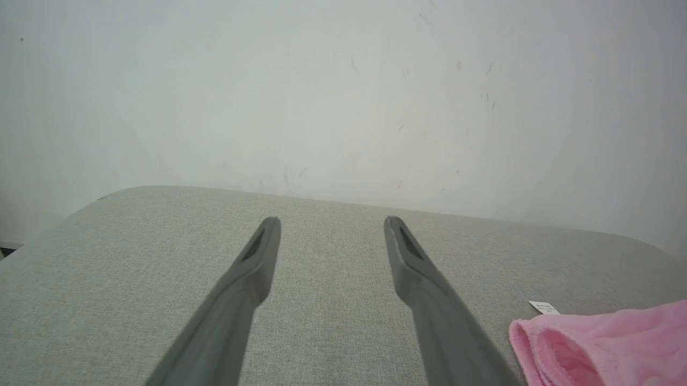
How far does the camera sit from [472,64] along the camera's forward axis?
0.508 m

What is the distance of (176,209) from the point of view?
0.383m

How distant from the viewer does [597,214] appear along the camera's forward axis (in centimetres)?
66.9

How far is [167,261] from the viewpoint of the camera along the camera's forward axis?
0.282 metres

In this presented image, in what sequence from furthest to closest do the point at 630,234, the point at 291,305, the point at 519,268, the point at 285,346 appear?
the point at 630,234 → the point at 519,268 → the point at 291,305 → the point at 285,346

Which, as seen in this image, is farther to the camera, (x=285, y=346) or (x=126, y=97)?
(x=126, y=97)

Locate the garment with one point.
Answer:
(601, 343)

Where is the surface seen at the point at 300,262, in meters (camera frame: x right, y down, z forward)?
(-0.045, 0.085, 0.297)

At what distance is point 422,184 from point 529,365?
0.441m

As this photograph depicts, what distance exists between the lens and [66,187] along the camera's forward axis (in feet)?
2.007

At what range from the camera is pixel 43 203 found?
2.068 feet

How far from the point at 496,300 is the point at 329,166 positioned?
0.408 m

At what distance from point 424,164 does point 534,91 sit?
0.862 ft

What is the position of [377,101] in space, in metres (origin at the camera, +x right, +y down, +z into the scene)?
(0.074, -0.172, 0.537)

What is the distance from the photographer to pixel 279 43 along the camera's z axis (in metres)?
0.490

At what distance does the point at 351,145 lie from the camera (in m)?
0.578

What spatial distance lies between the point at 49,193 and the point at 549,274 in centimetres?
102.4

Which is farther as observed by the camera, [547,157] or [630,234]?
[630,234]
